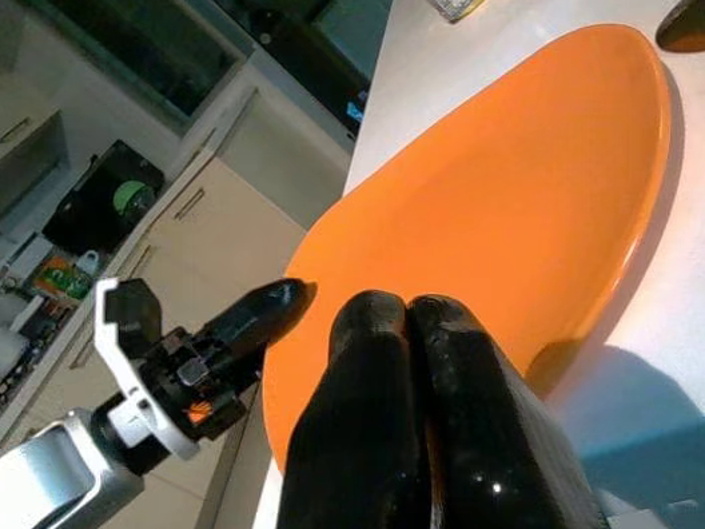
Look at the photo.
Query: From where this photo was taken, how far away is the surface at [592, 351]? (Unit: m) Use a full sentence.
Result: Measured from the camera, the surface at [592, 351] is 0.155 m away.
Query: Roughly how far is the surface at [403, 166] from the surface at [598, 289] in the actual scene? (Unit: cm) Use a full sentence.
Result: The surface at [403, 166] and the surface at [598, 289] are 19.0 cm apart.
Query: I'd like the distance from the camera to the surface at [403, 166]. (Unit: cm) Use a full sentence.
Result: In this image, the depth of the surface at [403, 166] is roughly 33.8 cm.
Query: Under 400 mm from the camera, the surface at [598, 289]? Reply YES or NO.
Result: YES
